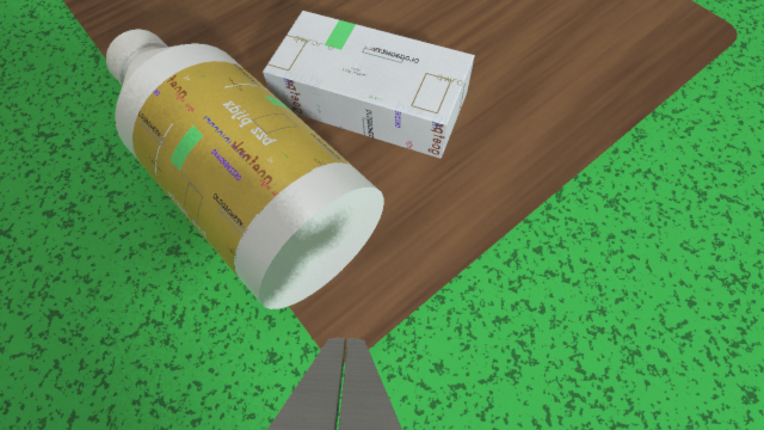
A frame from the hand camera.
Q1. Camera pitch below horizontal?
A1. 64°

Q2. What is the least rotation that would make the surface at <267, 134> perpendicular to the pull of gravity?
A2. 18°

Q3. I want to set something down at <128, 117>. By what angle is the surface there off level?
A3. 48°

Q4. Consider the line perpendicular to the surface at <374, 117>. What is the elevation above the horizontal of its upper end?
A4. 0°

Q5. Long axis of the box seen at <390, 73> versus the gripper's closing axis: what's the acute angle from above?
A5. 19°

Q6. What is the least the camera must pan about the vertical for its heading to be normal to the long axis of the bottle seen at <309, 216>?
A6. 46°

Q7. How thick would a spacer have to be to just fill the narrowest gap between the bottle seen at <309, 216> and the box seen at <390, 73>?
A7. 1cm

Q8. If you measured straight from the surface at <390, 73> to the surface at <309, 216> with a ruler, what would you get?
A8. 11cm

